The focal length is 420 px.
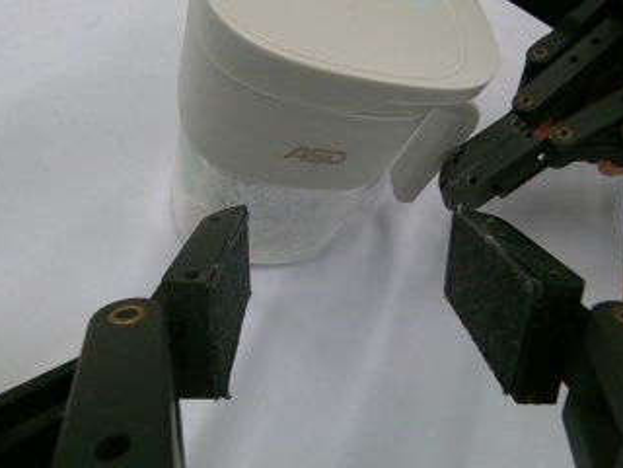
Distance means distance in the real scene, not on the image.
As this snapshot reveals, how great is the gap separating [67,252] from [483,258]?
0.517ft

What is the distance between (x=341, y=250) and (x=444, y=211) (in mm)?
75

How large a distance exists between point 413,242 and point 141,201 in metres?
0.139

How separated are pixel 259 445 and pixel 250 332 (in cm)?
4.4

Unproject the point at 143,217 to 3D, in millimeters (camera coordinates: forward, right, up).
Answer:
(186, -75, 7)

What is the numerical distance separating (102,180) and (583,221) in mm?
293

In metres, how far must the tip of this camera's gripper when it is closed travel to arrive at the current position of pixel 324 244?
0.086

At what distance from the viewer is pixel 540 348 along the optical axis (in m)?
0.073

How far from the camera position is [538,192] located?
283mm

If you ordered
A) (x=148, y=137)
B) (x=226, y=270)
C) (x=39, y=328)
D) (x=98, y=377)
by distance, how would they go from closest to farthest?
(x=98, y=377), (x=226, y=270), (x=39, y=328), (x=148, y=137)

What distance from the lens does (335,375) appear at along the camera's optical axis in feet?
0.597

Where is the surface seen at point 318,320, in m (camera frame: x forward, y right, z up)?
(0.191, 0.003, -0.039)

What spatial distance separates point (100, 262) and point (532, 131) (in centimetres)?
17.8

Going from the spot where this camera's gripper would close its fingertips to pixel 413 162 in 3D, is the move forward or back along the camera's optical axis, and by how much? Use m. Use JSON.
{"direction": "forward", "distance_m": 0.074}

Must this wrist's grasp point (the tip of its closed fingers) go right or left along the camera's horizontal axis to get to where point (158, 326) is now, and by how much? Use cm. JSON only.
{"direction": "left", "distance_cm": 3.3}

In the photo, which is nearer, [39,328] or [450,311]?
[39,328]

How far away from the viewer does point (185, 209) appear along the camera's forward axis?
0.568ft

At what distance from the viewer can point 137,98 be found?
0.214m

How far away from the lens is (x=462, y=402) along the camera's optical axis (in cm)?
19.5

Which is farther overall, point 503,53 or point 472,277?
point 503,53

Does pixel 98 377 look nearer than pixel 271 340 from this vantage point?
Yes

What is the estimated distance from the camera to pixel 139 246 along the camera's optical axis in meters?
0.180

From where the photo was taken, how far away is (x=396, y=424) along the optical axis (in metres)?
0.181

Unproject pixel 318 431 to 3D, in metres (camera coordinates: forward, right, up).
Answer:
(0.169, 0.003, -0.079)

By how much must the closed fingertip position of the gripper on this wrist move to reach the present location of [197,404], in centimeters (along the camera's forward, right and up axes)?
(4.8, -5.2, -6.3)

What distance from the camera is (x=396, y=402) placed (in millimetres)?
185

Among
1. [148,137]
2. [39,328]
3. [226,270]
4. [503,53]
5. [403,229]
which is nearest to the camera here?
[226,270]
